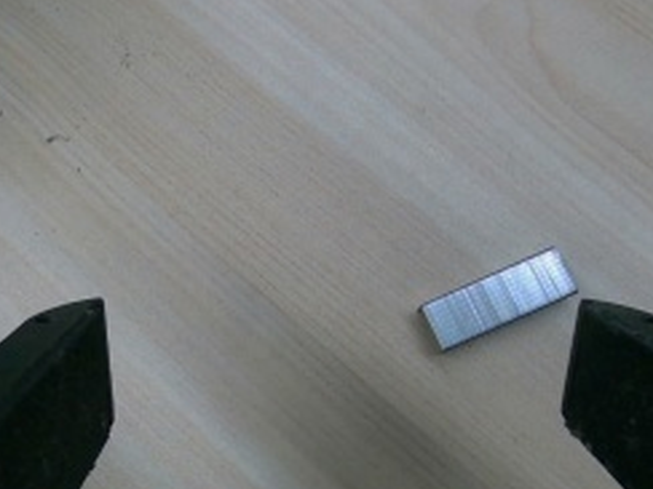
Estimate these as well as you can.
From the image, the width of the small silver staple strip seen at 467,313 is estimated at 0.5 inches.
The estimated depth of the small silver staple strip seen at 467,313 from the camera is 5.5 inches.
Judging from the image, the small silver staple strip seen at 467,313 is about 1.4 inches long.
